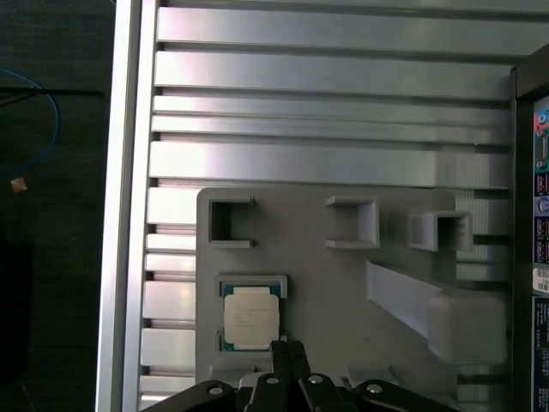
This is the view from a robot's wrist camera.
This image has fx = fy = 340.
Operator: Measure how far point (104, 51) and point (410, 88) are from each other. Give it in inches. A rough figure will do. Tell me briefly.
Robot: The estimated distance from point (410, 88) to point (104, 51) is 47 inches.
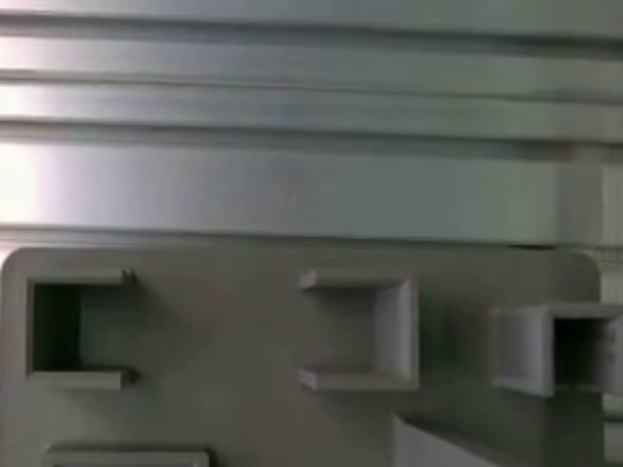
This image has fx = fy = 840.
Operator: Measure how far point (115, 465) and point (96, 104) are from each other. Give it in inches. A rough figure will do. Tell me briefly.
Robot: The estimated distance from point (96, 104) to point (115, 465) is 5 inches.
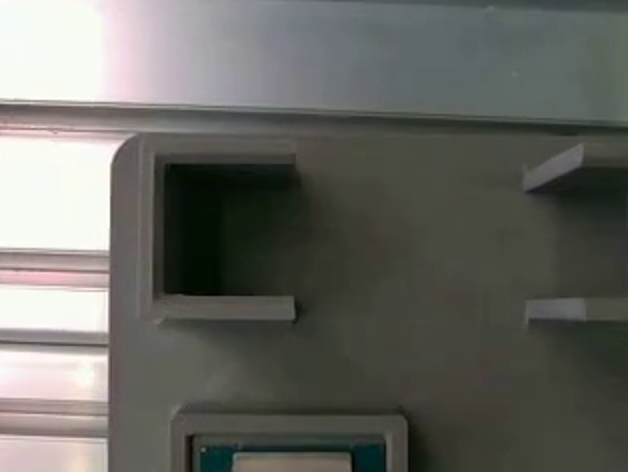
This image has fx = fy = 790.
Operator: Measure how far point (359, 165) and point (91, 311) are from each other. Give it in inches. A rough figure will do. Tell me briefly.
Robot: The estimated distance from point (91, 311) to point (359, 165) is 3 inches.
